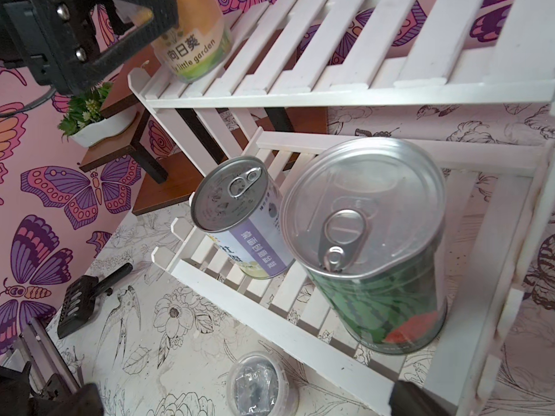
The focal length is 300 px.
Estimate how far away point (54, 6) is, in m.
0.166
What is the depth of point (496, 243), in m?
0.210
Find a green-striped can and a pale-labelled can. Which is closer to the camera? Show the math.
Green-striped can: at (363, 206), depth ≈ 14.3 cm
Pale-labelled can: at (235, 209), depth ≈ 24.1 cm
Depths: 14.3 < 24.1
Closer: green-striped can
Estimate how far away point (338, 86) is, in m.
0.147
